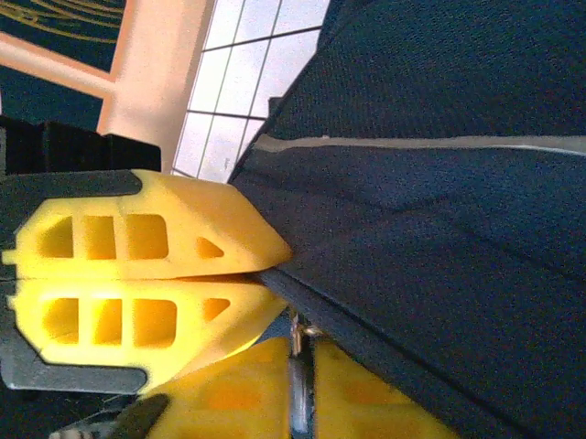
Between the spot at x=211, y=32 and the spot at x=93, y=351, the one more in the foreground is the spot at x=93, y=351.
Between the spot at x=156, y=66 and the spot at x=232, y=221, the lens is nearest to the spot at x=232, y=221.
From the look of it, the spot at x=262, y=325 is 92 mm from the camera.
The depth of the spot at x=47, y=206 is 86 mm.
The real-world distance between the spot at x=262, y=325 and the spot at x=211, y=32 is approximately 603 mm.
In camera coordinates, the spot at x=37, y=326 has a depth of 86 mm.
